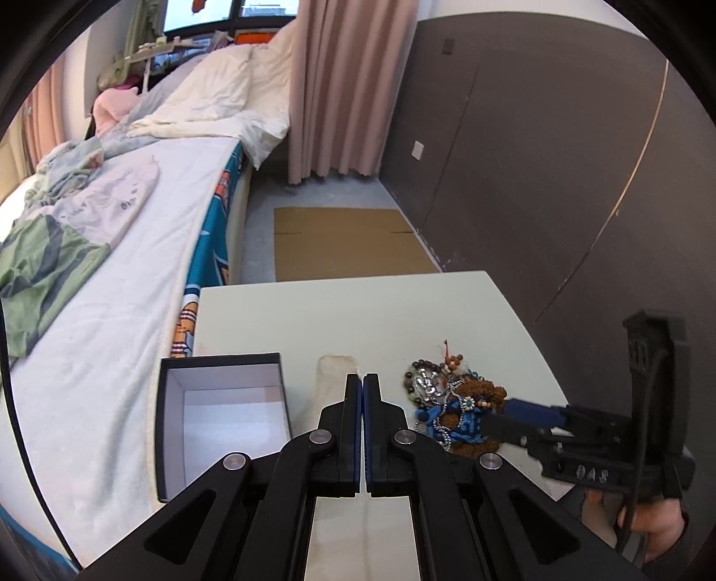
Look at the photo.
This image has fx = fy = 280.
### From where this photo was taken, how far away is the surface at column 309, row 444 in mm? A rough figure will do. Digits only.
75

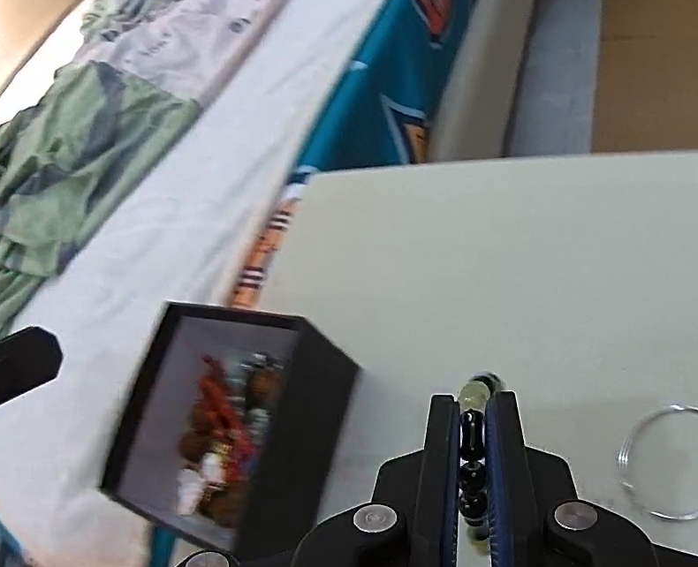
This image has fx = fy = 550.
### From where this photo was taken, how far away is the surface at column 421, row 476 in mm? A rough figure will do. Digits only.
88

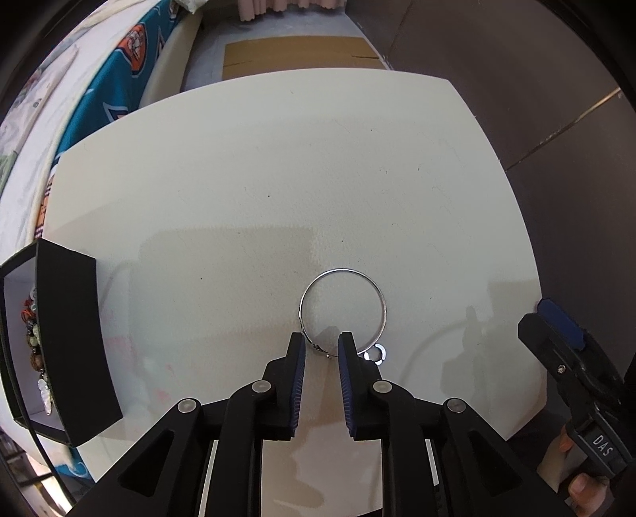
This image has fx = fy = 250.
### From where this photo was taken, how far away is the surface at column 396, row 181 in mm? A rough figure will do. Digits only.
152

